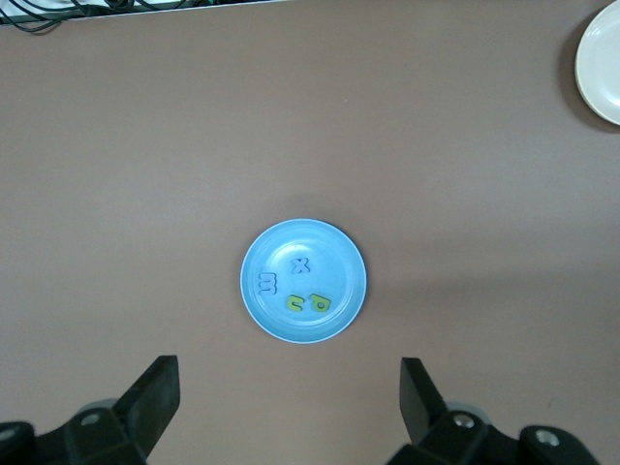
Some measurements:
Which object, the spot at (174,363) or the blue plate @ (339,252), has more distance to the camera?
the blue plate @ (339,252)

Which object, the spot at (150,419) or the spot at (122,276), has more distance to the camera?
the spot at (122,276)

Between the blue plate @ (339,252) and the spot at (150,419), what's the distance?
49.5 cm

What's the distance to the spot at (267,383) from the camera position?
63.0 cm

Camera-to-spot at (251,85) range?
60.6 cm

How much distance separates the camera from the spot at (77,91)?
61.4 cm

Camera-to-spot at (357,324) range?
62.0 cm

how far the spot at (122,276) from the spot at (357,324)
40.2 cm

